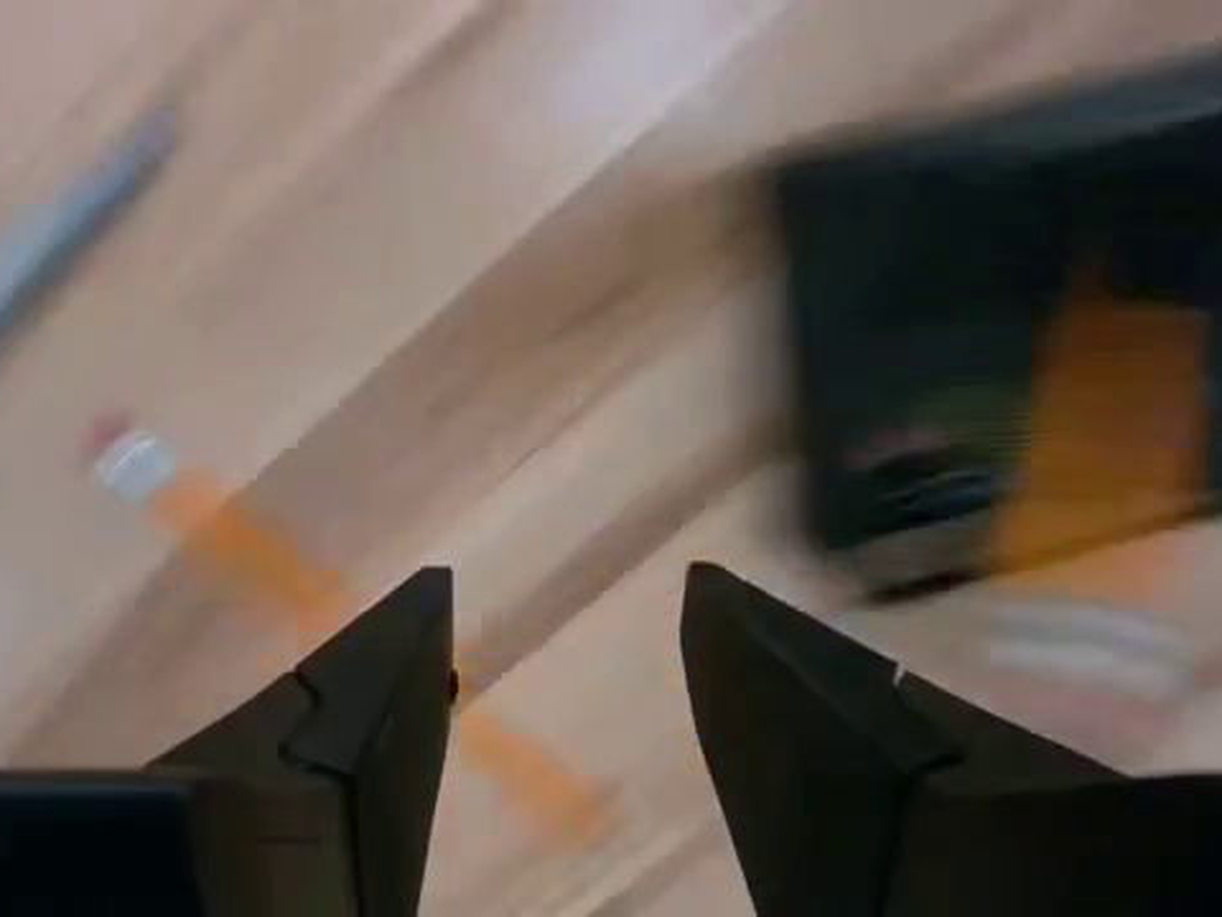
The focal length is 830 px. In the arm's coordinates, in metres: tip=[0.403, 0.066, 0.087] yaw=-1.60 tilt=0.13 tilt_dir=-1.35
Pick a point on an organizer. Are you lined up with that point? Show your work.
Organizer: at (915, 294)
Where the gripper would land: (499, 422)
Error right in the image ≈ 0.103 m
Error up in the image ≈ 0.029 m
Image right, in the arm's axes = (cos(yaw), sin(yaw)) = (cos(-1.60), sin(-1.60)) = (-0.029, -1.000)
Image up, in the arm's axes = (-sin(yaw), cos(yaw)) = (1.000, -0.029)
Move = error right × image right + error up × image up = 0.103 × (-0.029, -1.000) + 0.029 × (1.000, -0.029) = (0.026, -0.104) m
New position = tip + move = (0.403, 0.066) + (0.026, -0.104) = (0.429, -0.038) m
Length of the move = √(0.026² + (-0.104)²) = 0.107 m
Lined up (within 0.02 m)? 0.107 ≥ 0.02, so no
